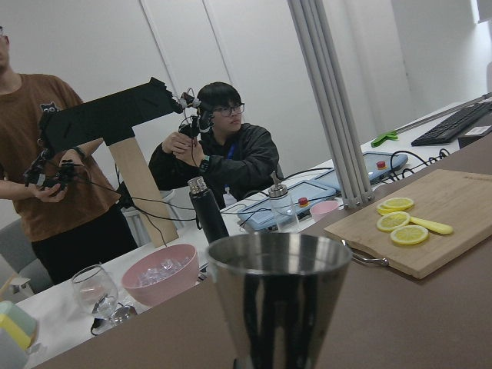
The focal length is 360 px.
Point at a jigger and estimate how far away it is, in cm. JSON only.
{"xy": [279, 280], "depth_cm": 17.4}
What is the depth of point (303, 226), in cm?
102.5
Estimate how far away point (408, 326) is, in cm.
44.3
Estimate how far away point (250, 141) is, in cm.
169.6
